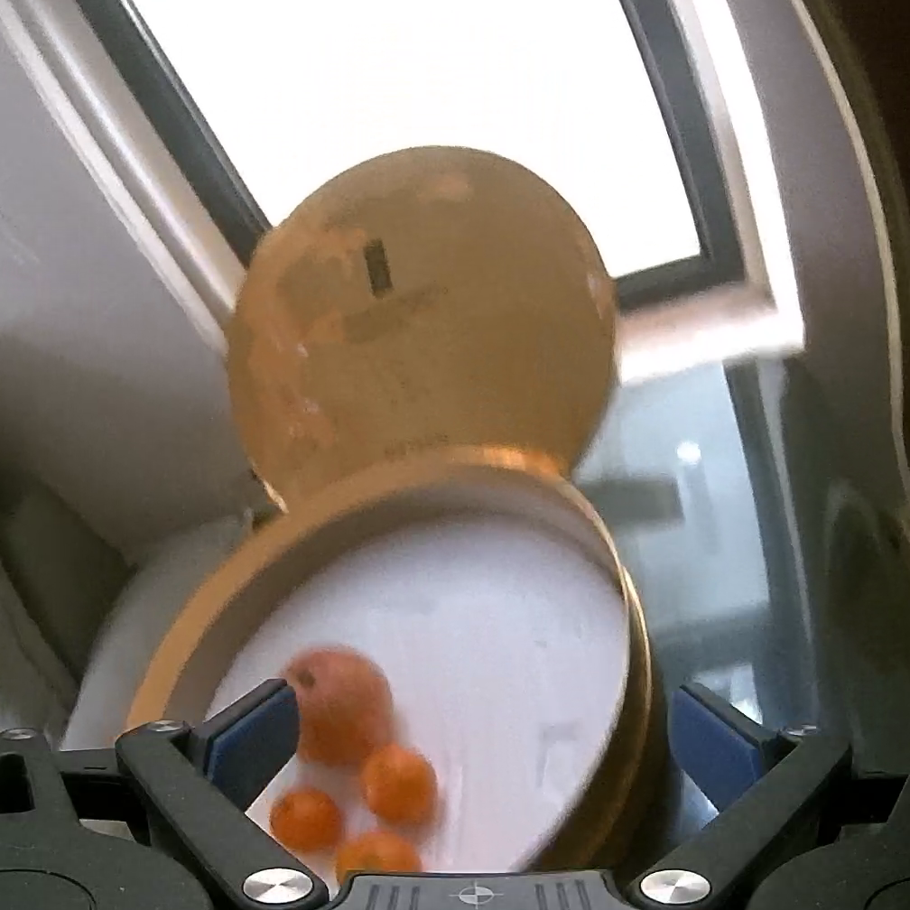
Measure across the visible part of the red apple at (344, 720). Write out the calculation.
Actual size ≈ 8.1 cm
Endpoints: (329, 647), (355, 772)
Size in the image = √((355 - 329)² + (772 - 647)²) = 128 px
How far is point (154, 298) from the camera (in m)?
0.55
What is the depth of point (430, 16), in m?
0.48
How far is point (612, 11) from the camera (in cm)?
46.3
